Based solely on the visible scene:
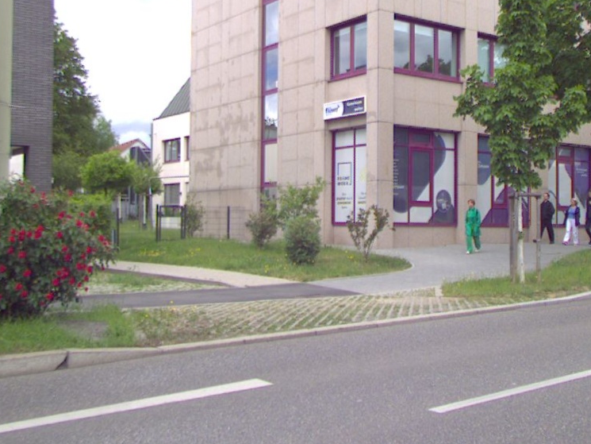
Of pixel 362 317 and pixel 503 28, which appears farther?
pixel 503 28

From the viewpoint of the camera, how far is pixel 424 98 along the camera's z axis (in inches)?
966

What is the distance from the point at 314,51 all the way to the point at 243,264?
9.45 m

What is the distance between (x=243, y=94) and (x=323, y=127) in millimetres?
5275

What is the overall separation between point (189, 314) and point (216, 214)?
21.0 m

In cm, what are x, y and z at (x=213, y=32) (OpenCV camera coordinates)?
(-328, -735, 3157)

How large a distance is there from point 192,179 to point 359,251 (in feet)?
43.9

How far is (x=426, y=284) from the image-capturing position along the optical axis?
50.8 ft

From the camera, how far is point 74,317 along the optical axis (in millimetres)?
9059

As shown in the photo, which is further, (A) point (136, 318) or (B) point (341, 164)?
(B) point (341, 164)

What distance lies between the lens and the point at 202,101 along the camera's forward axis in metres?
32.3

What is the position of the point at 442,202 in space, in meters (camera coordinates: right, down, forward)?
(4.74, -0.60, 25.41)

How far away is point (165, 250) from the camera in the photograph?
23.7 m

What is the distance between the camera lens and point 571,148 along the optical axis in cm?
2937

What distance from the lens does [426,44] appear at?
28772 mm

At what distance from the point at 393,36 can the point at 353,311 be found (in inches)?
729

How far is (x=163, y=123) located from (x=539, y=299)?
51159 millimetres

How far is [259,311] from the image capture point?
36.0 feet

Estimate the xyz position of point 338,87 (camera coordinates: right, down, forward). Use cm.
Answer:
(138, -415, 2524)

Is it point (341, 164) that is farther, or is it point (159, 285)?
point (341, 164)

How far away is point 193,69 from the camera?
1302 inches

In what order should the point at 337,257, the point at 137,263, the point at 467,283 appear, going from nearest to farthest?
the point at 467,283
the point at 337,257
the point at 137,263

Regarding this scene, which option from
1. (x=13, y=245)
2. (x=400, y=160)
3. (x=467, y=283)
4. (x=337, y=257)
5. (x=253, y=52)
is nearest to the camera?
(x=13, y=245)
